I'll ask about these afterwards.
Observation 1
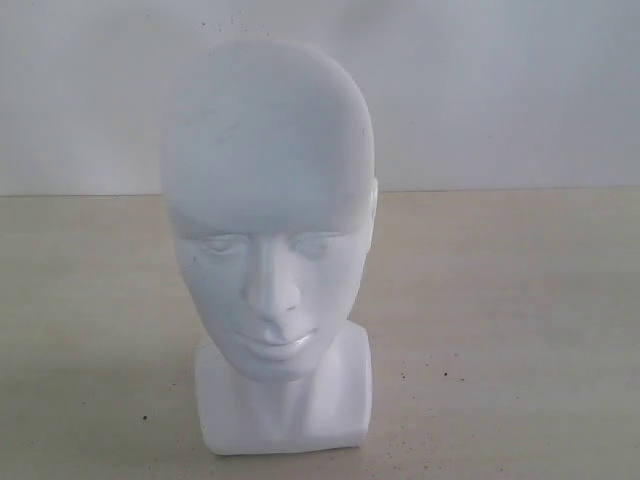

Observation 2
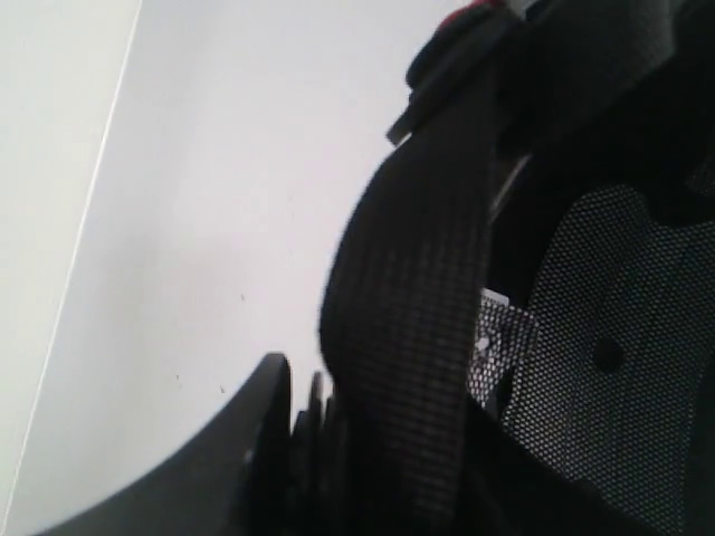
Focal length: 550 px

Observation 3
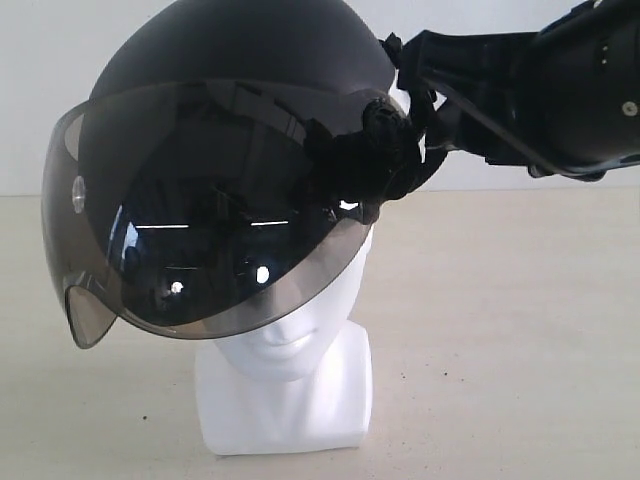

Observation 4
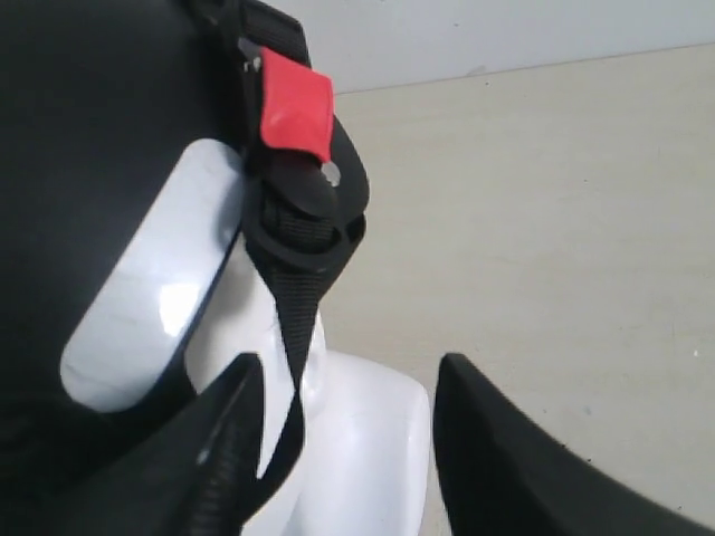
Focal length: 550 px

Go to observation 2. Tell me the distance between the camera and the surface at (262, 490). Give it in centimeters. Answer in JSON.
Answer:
{"estimate_cm": 8.5}
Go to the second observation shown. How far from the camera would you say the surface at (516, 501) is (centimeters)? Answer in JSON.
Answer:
{"estimate_cm": 6.6}
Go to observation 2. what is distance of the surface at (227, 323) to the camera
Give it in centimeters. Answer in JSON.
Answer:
{"estimate_cm": 77.6}
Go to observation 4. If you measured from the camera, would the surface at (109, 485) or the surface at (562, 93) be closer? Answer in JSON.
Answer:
{"estimate": "surface at (109, 485)"}
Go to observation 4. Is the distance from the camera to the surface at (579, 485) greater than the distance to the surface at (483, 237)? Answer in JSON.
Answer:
{"estimate": false}
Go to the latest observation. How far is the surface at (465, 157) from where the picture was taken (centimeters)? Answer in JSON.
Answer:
{"estimate_cm": 56.9}
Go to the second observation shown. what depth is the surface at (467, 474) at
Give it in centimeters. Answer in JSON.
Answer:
{"estimate_cm": 7.3}
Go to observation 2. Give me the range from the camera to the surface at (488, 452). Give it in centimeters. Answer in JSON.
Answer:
{"estimate_cm": 7.9}
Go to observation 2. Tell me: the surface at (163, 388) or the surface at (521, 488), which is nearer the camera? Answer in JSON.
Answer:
{"estimate": "surface at (521, 488)"}
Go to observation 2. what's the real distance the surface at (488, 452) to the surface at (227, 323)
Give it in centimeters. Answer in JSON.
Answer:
{"estimate_cm": 73.0}
